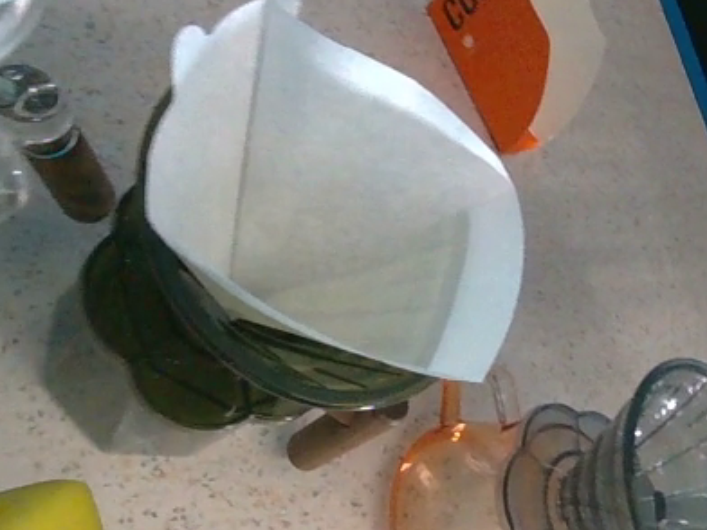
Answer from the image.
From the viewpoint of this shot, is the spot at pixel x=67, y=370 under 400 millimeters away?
yes
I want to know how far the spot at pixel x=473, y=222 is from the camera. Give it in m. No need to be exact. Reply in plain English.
In camera coordinates, the spot at pixel x=473, y=222 has a depth of 0.22 meters.
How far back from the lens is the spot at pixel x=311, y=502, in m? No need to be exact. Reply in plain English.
The spot at pixel x=311, y=502 sits 0.35 meters from the camera.
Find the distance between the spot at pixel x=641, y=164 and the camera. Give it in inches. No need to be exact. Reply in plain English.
Looking through the camera, the spot at pixel x=641, y=164 is about 25 inches away.
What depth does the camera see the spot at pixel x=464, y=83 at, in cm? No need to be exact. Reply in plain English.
From the lens, the spot at pixel x=464, y=83 is about 52 centimeters away.
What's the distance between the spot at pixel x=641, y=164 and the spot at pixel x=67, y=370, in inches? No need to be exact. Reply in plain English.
A straight line from the spot at pixel x=641, y=164 to the spot at pixel x=67, y=370 would be 21 inches long.
